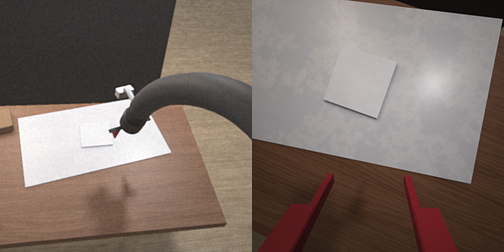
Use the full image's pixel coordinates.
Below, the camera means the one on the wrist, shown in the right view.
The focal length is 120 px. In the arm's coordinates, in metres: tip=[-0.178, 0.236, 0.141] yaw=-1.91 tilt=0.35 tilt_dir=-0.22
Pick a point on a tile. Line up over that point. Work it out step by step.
Tile: at (360, 81)
Going straight down, the gripper lands at: (378, 151)
Gap right in the image: about -0.035 m
Gap up in the image: about 0.131 m
Image right, in the arm's axes = (cos(yaw), sin(yaw)) = (cos(-1.91), sin(-1.91)) = (-0.333, -0.943)
Image up, in the arm's axes = (-sin(yaw), cos(yaw)) = (0.943, -0.333)
Move = gap right * image right + gap up * image up = -0.035 * (-0.333, -0.943) + 0.131 * (0.943, -0.333) = (0.135, -0.011) m
Goal = tip + move = (-0.178, 0.236) + (0.135, -0.011) = (-0.043, 0.225) m
Distance to move = sqrt(0.135^2 + (-0.011)^2) = 0.135 m
Already lined up (within 0.02 m)? 0.135 >= 0.02, so no
